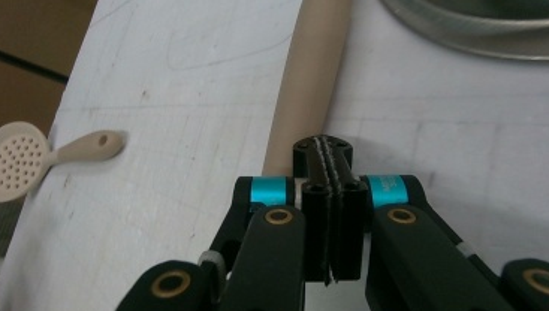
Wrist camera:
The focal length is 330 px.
Estimate the real-world distance between pixel column 278, row 38 and pixel column 190, row 186.
(1) 0.084 m
(2) 0.019 m
(3) 0.040 m
(4) 0.009 m

(1)

whats closer to the camera pixel column 177, row 51 or pixel column 190, row 186
(1) pixel column 190, row 186
(2) pixel column 177, row 51

(1)

Quick one: how much further out is pixel column 278, row 38 than pixel column 459, row 50?
(1) 0.059 m
(2) 0.015 m
(3) 0.030 m
(4) 0.120 m

(1)

Find the distance between pixel column 147, row 190 and the camera.
(1) 0.199 m
(2) 0.358 m
(3) 0.643 m

(1)

Estimate the true distance between pixel column 91, row 296 and pixel column 459, row 50.
(1) 0.129 m
(2) 0.875 m
(3) 0.462 m
(4) 0.244 m

(4)

Tell me the distance between the camera and pixel column 91, row 296.
(1) 0.120 m
(2) 0.215 m

(2)

How far away from the viewer does pixel column 210, row 91 sit?
(1) 0.044 m
(2) 0.177 m
(3) 0.088 m
(4) 0.022 m

(2)

How far is pixel column 177, row 51 to pixel column 147, row 190?
(1) 0.150 m
(2) 0.097 m

(2)

